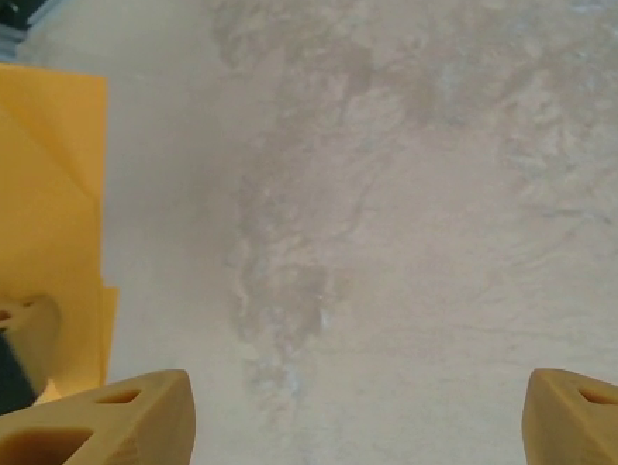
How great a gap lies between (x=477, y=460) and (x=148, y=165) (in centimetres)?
34.5

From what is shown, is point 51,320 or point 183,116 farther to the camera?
point 183,116

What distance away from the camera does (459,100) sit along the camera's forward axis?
0.259m

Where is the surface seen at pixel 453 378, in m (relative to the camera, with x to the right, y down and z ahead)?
(0.066, 0.065, 0.249)

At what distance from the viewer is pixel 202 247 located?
40.1 centimetres

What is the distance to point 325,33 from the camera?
13.01 inches

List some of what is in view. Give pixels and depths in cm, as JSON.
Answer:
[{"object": "paper plane", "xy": [7, 185], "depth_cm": 24.8}]

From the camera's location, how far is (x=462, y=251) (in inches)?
9.90

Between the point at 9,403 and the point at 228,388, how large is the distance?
0.154m

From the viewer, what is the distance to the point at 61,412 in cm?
8.0

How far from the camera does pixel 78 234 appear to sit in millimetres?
262

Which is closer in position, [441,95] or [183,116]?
[441,95]

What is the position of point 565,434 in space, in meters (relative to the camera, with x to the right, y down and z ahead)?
(0.036, 0.028, 0.077)

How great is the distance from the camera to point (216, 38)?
0.415m

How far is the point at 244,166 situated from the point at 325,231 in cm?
9.1

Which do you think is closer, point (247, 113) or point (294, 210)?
point (294, 210)

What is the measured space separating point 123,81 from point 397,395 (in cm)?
39.4

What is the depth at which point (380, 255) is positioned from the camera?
286 millimetres
